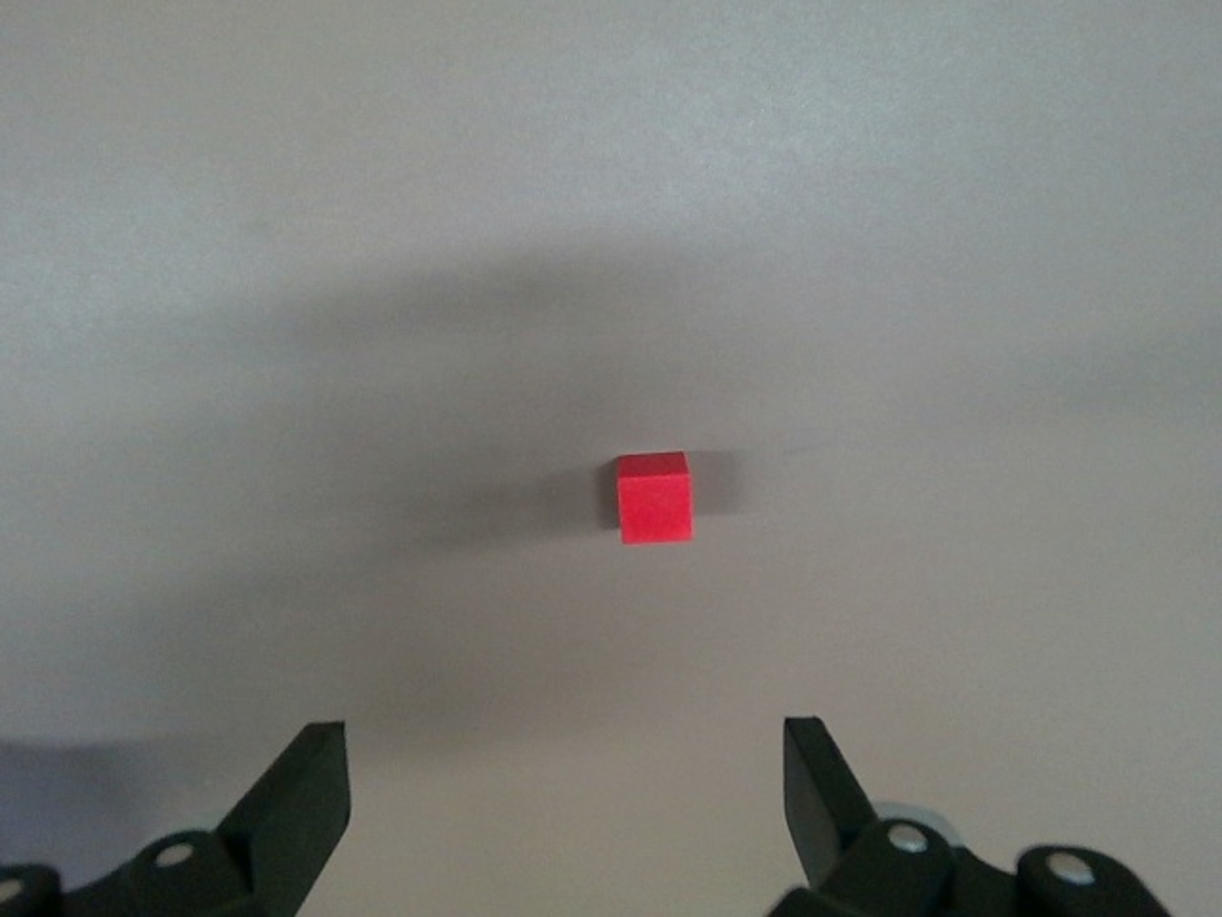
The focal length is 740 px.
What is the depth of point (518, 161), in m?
0.341
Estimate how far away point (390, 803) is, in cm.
46.5
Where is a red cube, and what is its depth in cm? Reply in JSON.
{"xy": [652, 482], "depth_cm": 35.9}
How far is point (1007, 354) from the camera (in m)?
0.368
